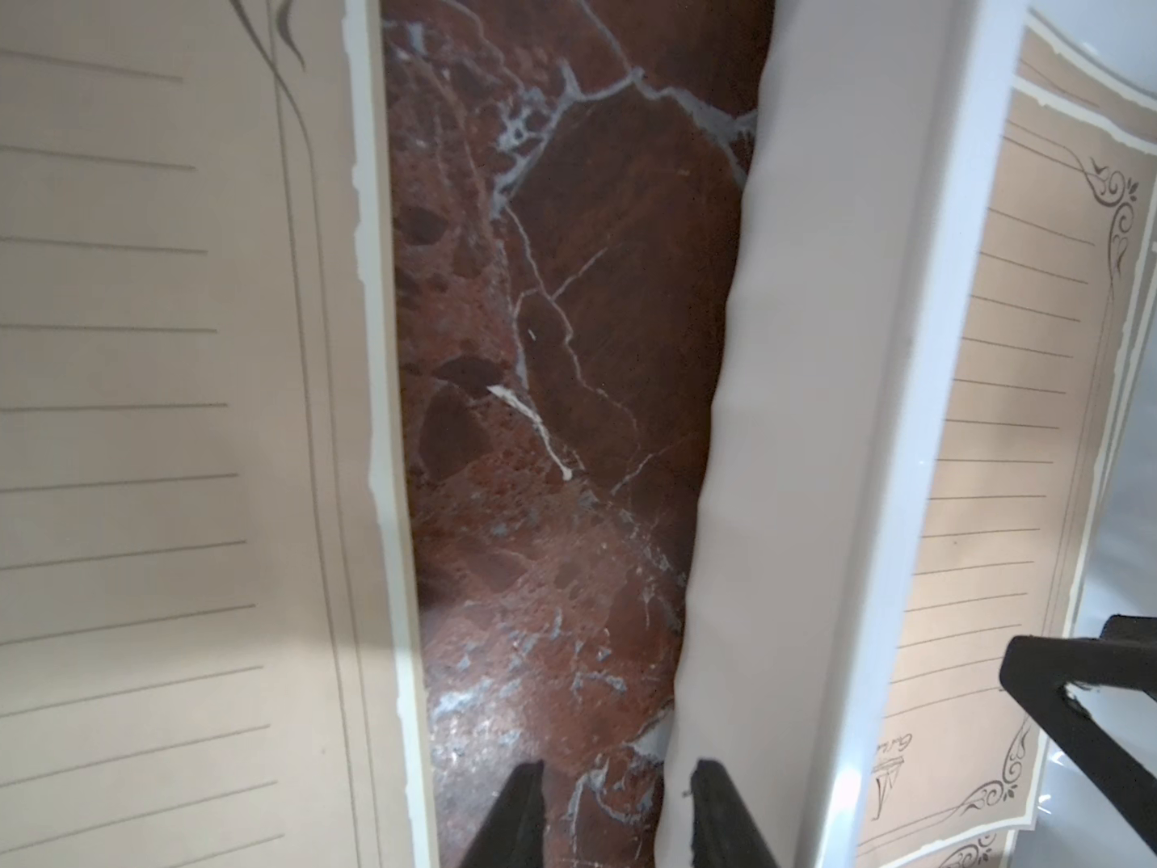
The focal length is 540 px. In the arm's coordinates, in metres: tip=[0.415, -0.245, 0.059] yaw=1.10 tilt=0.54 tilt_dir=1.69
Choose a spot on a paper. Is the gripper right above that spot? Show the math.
Paper: at (129, 769)
Spot straight below the gripper: (539, 671)
Error right in the picture ≈ -0.078 m
Error up in the picture ≈ -0.001 m
Picture right, in the arm's axes = (cos(yaw), sin(yaw)) = (cos(1.10), sin(1.10)) = (0.454, 0.891)
Picture up, in the arm's axes = (-sin(yaw), cos(yaw)) = (-0.891, 0.454)
Move = error right * picture right + error up * picture up = -0.078 * (0.454, 0.891) + (-0.001) * (-0.891, 0.454) = (-0.035, -0.070) m
Target = tip + move = (0.415, -0.245) + (-0.035, -0.070) = (0.380, -0.315) m
Distance to move = sqrt((-0.035)^2 + (-0.070)^2) = 0.078 m
Lined up (within 0.02 m)? 0.078 >= 0.02, so no
